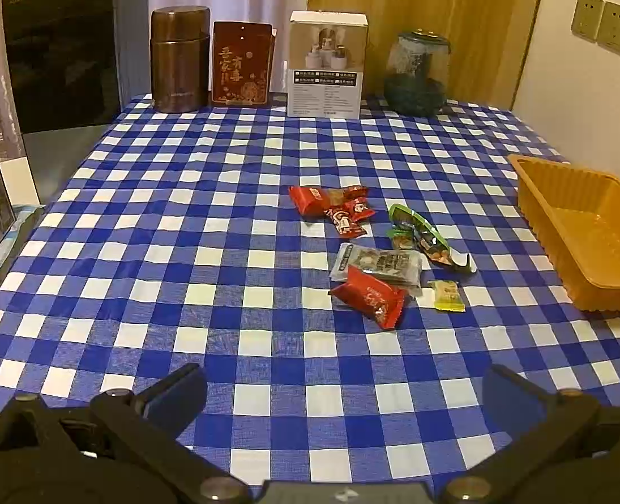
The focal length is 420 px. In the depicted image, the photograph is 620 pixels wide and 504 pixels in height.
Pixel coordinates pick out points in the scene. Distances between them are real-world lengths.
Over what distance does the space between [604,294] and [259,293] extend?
346mm

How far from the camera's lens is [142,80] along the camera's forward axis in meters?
0.981

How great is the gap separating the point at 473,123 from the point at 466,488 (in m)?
0.848

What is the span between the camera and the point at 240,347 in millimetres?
339

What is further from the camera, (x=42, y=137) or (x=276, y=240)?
(x=42, y=137)

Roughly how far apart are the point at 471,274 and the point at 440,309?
75 millimetres

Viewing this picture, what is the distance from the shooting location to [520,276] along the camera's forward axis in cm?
42.6

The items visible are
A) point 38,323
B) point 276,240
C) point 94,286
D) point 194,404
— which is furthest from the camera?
point 276,240

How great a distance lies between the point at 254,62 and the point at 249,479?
66.7 centimetres

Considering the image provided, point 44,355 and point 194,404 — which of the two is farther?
point 44,355

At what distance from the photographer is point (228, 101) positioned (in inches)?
29.28

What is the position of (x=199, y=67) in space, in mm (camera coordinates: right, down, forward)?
(-206, -333, 698)

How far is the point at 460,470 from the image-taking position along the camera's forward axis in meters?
0.255

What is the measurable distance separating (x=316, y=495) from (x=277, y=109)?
2.544 ft

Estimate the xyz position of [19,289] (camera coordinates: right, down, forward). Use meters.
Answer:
(-0.301, 0.036, 0.360)

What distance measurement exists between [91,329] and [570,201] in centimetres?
63.5

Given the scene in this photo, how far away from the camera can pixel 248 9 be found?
1407 mm

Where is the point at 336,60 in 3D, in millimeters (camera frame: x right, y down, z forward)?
(40, -327, 669)

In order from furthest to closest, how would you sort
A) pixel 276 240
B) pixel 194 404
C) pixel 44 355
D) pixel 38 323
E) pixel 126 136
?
pixel 126 136 > pixel 276 240 > pixel 38 323 > pixel 44 355 > pixel 194 404

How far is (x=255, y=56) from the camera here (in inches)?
27.30

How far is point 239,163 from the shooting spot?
587mm

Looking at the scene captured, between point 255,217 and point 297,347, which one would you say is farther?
point 255,217

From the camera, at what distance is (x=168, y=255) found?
42.2 cm
